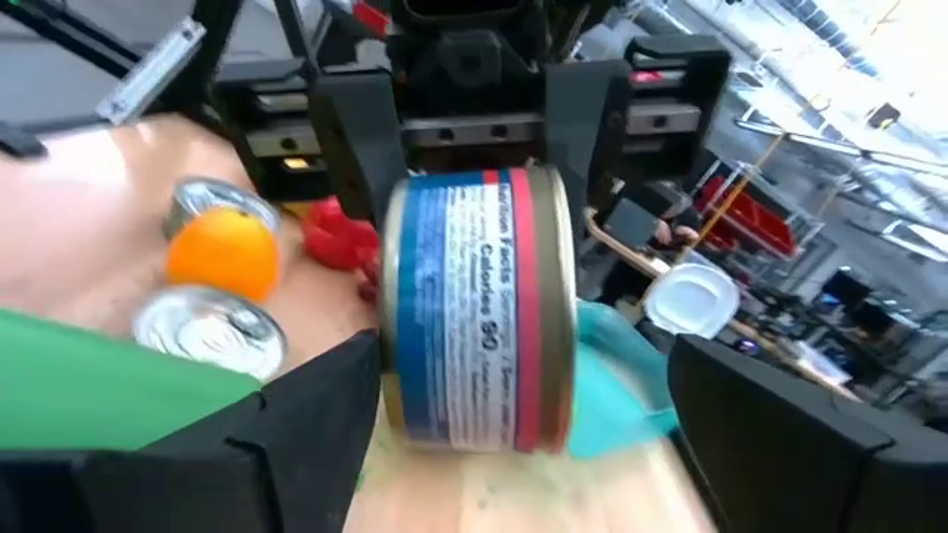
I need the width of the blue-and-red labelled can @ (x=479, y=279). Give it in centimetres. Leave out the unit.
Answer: 4.3
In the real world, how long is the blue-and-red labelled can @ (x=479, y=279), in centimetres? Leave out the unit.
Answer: 7.0
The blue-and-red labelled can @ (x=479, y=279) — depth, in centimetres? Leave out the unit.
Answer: 10.7
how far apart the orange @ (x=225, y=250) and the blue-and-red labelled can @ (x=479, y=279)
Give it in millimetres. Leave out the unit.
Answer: 267
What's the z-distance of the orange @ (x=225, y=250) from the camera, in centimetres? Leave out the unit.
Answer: 31.5
